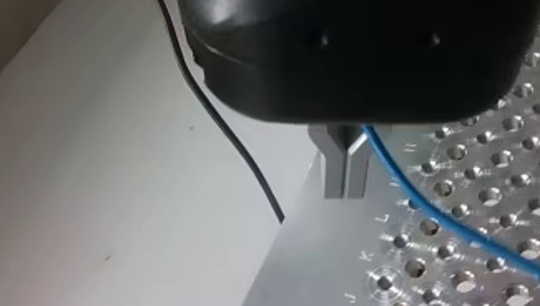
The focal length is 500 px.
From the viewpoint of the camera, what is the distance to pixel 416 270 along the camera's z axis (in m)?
0.209

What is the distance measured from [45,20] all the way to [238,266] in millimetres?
1723

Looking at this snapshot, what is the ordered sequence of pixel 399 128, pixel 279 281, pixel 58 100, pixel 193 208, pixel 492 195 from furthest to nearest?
pixel 58 100
pixel 193 208
pixel 399 128
pixel 279 281
pixel 492 195

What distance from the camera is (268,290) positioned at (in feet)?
0.772

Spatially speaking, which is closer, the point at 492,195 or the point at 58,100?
the point at 492,195

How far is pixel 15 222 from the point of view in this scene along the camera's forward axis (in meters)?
1.478

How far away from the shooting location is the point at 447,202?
221 millimetres

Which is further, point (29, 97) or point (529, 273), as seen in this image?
point (29, 97)

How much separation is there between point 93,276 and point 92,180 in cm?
30.6

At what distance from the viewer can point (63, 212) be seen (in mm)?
1409

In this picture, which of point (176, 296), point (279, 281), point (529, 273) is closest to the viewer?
point (529, 273)

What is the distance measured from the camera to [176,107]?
144.9cm

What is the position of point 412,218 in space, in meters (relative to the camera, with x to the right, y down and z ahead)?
(0.064, 0.030, 0.223)

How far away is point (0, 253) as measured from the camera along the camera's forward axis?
142.1 cm

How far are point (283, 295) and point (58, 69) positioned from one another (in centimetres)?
190.8

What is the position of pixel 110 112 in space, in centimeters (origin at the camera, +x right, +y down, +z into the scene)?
(-48.6, -12.4, 159.1)

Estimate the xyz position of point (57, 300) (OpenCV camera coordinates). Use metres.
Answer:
(-0.505, 0.351, 1.240)

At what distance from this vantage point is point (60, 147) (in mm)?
1601

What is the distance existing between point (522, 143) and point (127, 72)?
5.227 feet

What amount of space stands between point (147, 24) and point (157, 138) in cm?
59.4

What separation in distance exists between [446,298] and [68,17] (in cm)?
229.1

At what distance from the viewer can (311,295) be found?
0.224 metres

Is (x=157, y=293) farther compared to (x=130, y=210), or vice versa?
(x=130, y=210)
